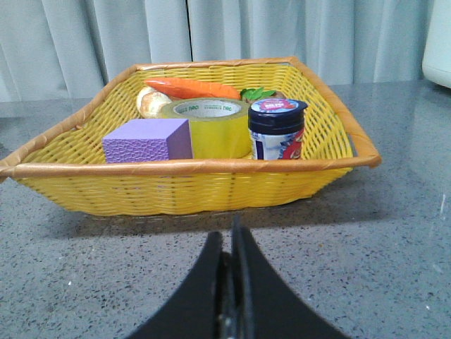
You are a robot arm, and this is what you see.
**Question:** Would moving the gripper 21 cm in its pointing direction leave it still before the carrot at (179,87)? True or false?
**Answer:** true

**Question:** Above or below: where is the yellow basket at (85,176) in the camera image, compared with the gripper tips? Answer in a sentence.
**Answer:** In the camera image, the yellow basket at (85,176) is above the gripper tips.

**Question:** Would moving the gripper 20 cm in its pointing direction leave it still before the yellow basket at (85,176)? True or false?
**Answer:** false

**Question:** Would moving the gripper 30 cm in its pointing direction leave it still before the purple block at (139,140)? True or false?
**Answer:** false

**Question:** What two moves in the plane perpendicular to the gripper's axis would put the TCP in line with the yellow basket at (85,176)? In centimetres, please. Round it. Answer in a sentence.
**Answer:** The sideways and vertical offset from the gripper's axis to the yellow basket at (85,176) is 10 cm left and 3 cm down.

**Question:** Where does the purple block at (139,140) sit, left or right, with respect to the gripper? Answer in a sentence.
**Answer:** The side of the gripper that the purple block at (139,140) is on is the left.

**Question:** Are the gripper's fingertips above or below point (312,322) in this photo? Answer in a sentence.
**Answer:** In the photo, the gripper's fingertips are above point (312,322).

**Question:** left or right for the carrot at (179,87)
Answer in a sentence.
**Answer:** The side of the gripper that the carrot at (179,87) is on is the left.

